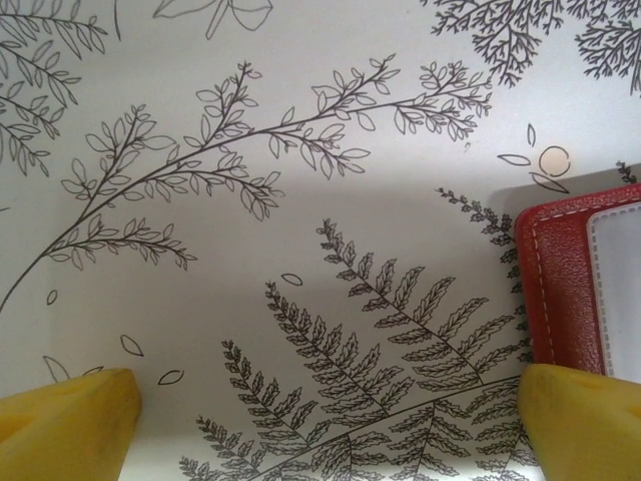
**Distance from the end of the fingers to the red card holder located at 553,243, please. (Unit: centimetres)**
6.3 cm

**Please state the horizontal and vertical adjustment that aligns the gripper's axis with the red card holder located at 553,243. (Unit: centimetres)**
5.2 cm to the right, 3.1 cm up

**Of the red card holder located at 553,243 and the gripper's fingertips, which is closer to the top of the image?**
the red card holder located at 553,243

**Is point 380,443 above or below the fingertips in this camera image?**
below

